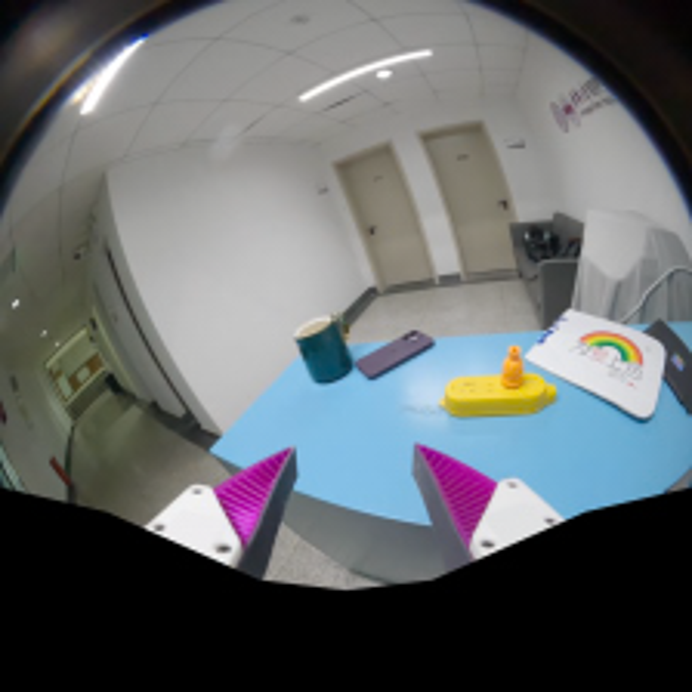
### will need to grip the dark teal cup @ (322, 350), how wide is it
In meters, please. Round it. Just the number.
0.09

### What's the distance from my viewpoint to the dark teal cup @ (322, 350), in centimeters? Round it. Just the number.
53

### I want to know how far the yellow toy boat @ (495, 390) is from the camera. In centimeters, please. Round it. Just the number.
33

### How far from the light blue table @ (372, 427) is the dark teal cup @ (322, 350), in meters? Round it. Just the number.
0.19

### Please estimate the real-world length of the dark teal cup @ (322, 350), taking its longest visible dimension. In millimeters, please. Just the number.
134

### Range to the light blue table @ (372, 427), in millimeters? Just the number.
403

